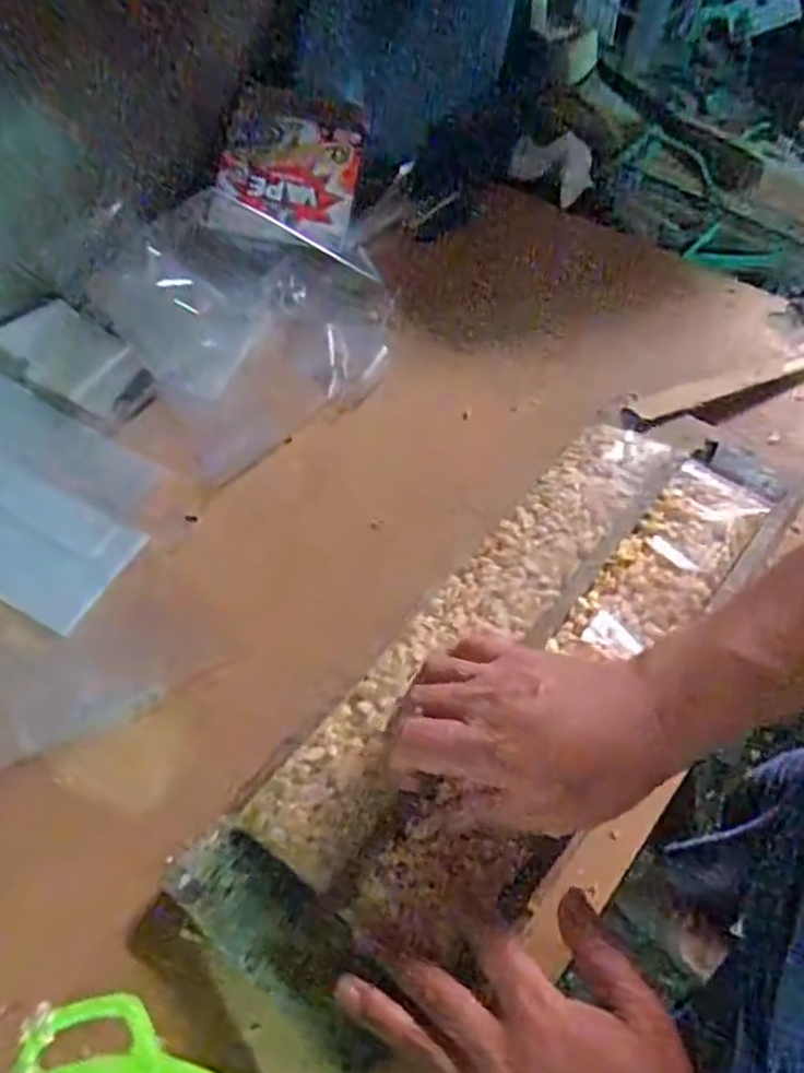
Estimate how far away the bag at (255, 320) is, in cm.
68.4
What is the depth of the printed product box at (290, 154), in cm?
73.1
